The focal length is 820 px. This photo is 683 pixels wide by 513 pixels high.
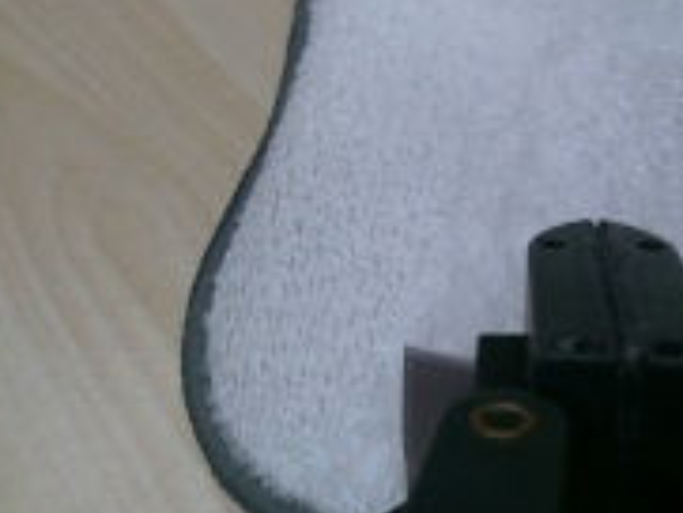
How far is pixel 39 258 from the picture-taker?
16.9 cm

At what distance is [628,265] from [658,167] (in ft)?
0.16

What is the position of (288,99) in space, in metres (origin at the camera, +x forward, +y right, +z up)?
(0.162, -0.010, 0.030)

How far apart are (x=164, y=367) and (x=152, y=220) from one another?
0.098 feet

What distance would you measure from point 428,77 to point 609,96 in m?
0.03

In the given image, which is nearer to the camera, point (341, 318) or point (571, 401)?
point (571, 401)

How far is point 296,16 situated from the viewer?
172 millimetres

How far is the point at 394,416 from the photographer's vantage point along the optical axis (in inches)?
4.31

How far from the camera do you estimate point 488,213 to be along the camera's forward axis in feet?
0.42

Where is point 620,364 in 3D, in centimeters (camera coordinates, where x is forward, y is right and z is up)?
(7.1, 2.5, -1.0)

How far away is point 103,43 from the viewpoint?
0.617ft

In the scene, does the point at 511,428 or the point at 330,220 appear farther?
the point at 330,220

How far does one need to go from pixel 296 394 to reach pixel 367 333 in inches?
0.63

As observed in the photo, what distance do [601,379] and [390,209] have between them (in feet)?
0.25

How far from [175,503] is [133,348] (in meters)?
0.03

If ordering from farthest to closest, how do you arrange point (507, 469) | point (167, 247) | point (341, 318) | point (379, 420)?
point (167, 247) > point (341, 318) > point (379, 420) > point (507, 469)

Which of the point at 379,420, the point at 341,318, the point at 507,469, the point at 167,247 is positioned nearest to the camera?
the point at 507,469

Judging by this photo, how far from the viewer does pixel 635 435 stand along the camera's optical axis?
7.1 cm

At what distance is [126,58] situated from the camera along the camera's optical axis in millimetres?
184

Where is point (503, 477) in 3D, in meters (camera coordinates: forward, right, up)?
(0.062, 0.012, -0.017)

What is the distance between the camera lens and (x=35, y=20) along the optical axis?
0.648 ft

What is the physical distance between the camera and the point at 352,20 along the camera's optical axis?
6.46 inches
